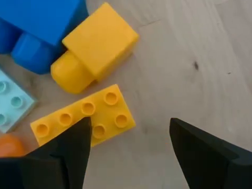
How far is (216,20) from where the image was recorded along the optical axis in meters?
0.141

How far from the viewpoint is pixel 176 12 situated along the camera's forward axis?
13.9 centimetres

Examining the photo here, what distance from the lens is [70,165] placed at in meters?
0.067

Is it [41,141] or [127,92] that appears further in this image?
[127,92]

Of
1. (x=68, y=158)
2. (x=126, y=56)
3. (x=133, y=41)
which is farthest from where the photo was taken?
(x=126, y=56)

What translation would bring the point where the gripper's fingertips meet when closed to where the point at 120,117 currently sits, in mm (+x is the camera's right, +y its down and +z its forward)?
(-8, -5, 2)

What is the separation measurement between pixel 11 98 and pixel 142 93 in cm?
9.5

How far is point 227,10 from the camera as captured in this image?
0.142 meters

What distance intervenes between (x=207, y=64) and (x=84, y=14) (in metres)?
0.100

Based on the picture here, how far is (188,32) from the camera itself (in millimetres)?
138

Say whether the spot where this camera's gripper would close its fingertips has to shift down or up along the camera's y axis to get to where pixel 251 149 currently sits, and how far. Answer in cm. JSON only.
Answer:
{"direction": "down", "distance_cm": 2.3}

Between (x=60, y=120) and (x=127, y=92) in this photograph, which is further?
(x=127, y=92)

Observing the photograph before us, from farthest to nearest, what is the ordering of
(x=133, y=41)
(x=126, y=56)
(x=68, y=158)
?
1. (x=126, y=56)
2. (x=133, y=41)
3. (x=68, y=158)

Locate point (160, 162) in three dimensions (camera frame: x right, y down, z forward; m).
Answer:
(0.026, 0.052, 0.129)

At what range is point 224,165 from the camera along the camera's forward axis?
0.063 meters

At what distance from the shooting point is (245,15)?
0.469 feet

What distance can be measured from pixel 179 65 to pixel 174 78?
11mm

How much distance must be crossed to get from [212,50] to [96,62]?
3.77 inches

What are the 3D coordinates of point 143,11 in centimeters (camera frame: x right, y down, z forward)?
(1.4, -6.6, 13.6)

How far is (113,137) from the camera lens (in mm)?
128

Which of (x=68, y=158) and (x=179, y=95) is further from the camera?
(x=179, y=95)

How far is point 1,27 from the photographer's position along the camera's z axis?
99 mm

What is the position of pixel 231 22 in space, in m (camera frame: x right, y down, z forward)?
(0.085, -0.058, 0.142)

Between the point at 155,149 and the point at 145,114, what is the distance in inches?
1.08

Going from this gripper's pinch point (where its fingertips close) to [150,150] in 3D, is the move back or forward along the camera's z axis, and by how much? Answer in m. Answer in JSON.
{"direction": "forward", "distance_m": 0.020}

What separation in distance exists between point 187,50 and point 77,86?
0.295 feet

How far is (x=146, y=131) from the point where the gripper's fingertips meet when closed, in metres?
0.025
